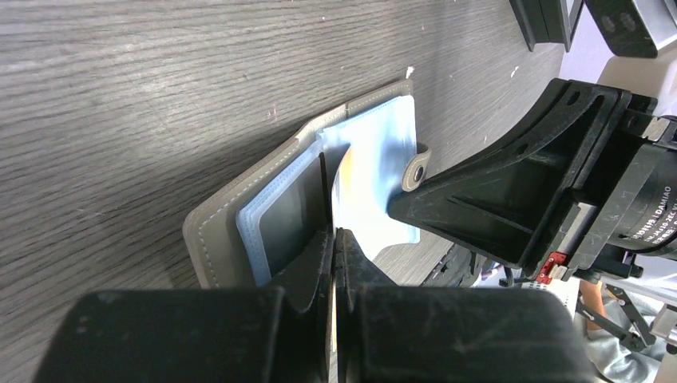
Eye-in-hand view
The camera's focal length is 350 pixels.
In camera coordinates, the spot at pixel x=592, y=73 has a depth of 57.1 cm.
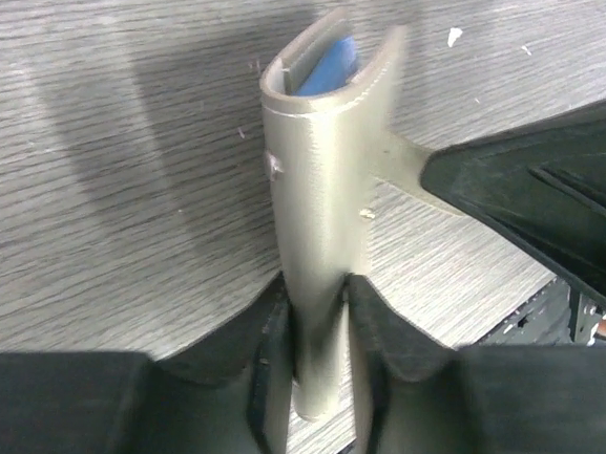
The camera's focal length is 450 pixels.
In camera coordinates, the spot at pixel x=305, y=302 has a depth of 12.5 cm.
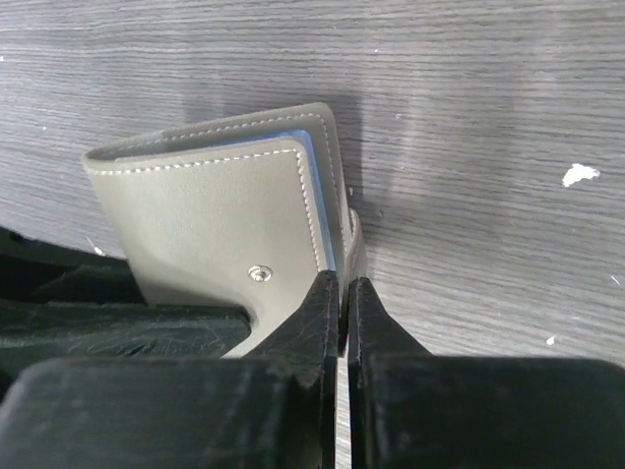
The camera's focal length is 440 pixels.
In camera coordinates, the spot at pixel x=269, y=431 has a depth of 3.7 cm.
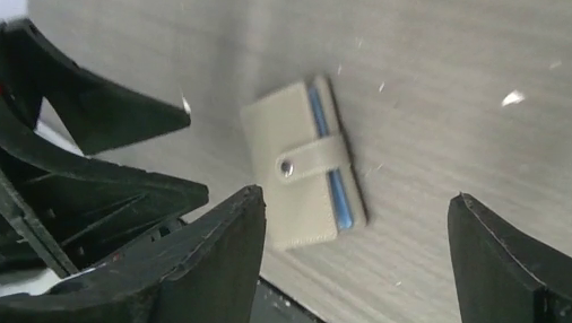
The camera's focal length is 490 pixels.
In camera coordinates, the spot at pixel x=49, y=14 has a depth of 59.0 cm.
